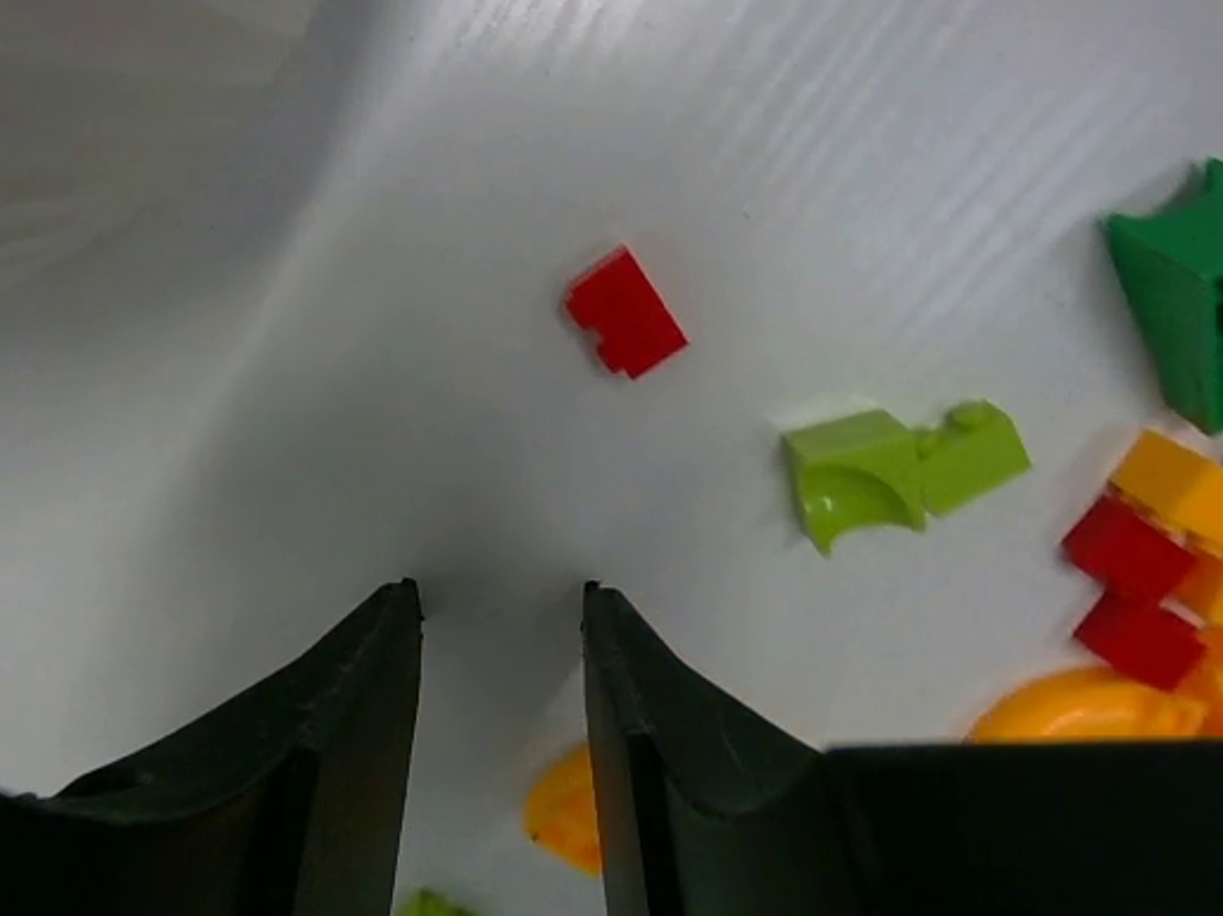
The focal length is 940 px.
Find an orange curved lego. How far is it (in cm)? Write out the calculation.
Pixel: (1088, 703)
Edge pixels: (995, 706), (1199, 701)
Apparent size = sqrt((1199 - 995)^2 + (706 - 701)^2) = 204 px
True size: about 3.2 cm
Distance = focal length * true size / apparent size = 940 * 3.2 / 204 = 14.7 cm
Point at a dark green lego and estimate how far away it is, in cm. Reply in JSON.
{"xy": [1205, 267], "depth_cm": 11.7}
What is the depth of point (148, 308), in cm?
13.4
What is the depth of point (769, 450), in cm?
14.3
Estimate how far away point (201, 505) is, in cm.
14.5
